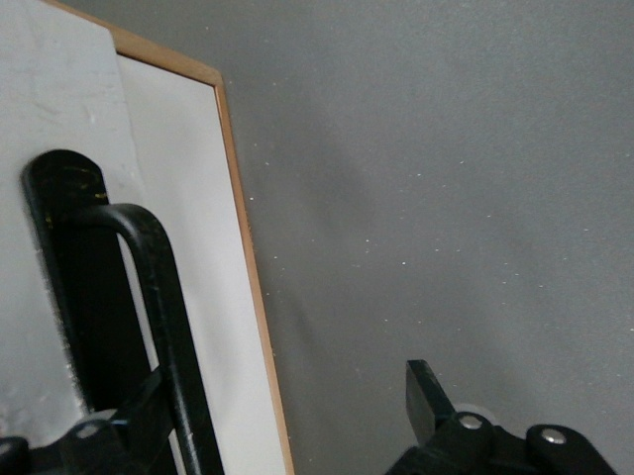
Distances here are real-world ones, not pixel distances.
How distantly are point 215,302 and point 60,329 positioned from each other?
114 millimetres

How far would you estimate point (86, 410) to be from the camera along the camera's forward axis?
0.132 meters

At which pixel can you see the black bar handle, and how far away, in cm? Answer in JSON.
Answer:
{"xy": [163, 287], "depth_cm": 12.1}

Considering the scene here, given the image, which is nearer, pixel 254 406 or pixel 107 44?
pixel 107 44

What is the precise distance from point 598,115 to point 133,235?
24.4cm

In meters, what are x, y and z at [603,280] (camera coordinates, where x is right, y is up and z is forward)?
(0.171, -0.023, 0.229)

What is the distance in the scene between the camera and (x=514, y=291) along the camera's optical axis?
24.5 centimetres

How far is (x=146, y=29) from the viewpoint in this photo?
0.945 ft

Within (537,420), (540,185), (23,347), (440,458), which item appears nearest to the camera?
(440,458)

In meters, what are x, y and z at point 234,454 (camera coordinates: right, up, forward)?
(-0.054, -0.135, 0.242)

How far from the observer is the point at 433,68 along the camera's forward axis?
0.769 ft

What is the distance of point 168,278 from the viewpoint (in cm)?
12.3

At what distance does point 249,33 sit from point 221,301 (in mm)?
185

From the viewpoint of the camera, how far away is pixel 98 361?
136 millimetres

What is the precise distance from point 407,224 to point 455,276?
0.154 ft

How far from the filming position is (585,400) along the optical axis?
24.5 cm

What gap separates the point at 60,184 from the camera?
13.1 centimetres

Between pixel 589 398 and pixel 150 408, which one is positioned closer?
pixel 150 408
